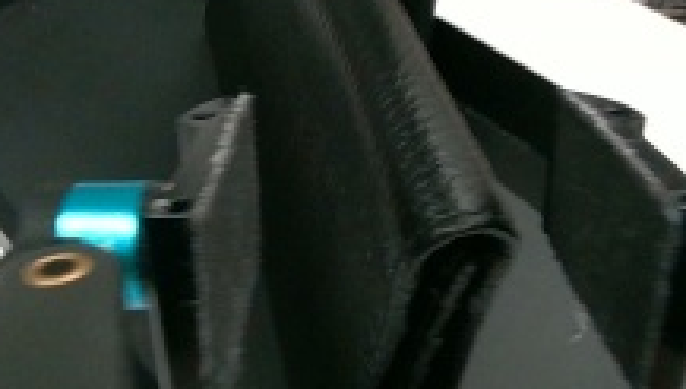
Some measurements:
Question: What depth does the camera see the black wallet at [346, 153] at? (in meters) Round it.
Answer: 0.13 m, roughly.

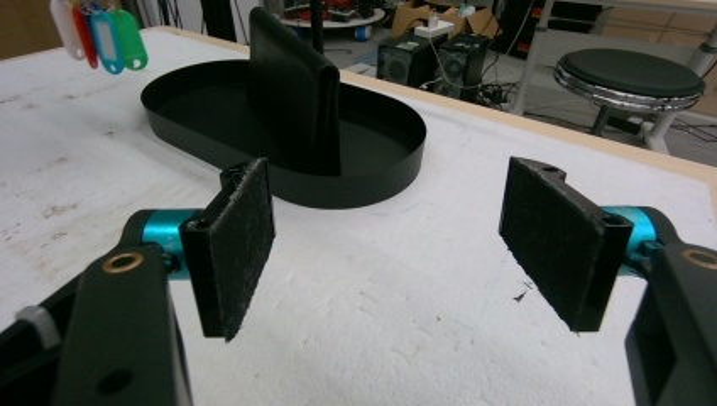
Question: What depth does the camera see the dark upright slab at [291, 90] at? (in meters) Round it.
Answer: 0.29 m, roughly.

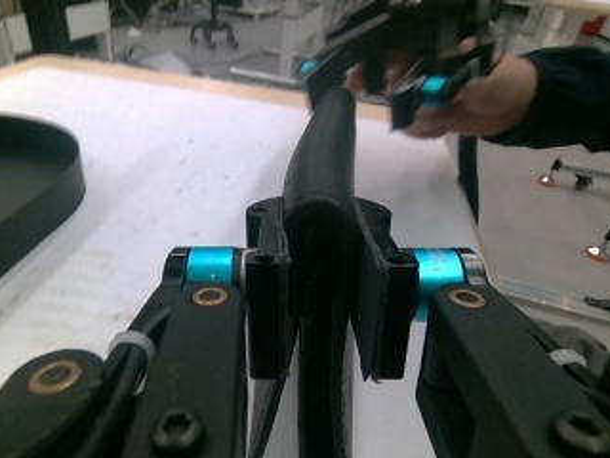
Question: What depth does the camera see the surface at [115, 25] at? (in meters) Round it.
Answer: 3.16 m, roughly.

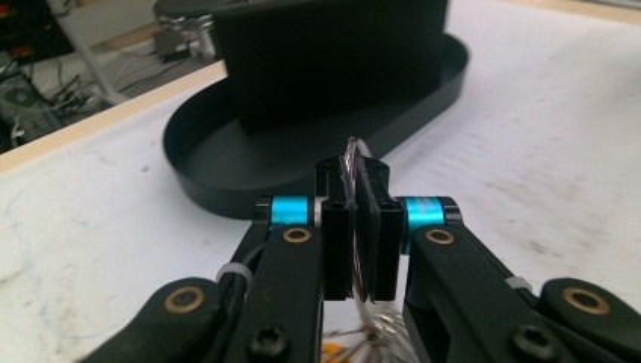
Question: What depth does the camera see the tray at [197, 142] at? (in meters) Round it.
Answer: 0.29 m, roughly.

